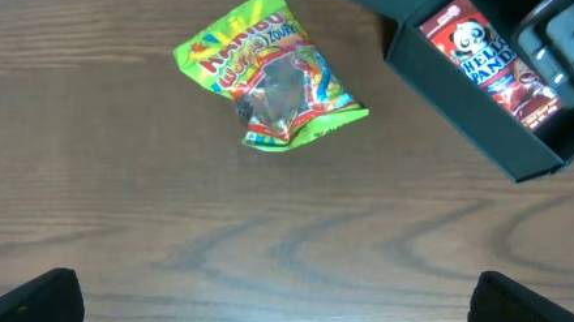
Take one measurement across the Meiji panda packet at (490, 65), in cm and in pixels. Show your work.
Actual size ≈ 13.6 cm
Endpoints: (441, 11), (543, 123)
Apparent size = √((543 − 441)² + (123 − 11)²) = 151 px
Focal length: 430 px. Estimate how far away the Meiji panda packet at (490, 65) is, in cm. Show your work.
Distance = focal length × actual size / apparent size = 430 × 13.6 / 151 = 38.7 cm
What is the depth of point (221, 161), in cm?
43.9
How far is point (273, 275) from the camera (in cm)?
40.9
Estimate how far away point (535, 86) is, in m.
0.378
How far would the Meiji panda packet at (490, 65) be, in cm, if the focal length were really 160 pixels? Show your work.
Distance = focal length × actual size / apparent size = 160 × 13.6 / 151 = 14.4 cm
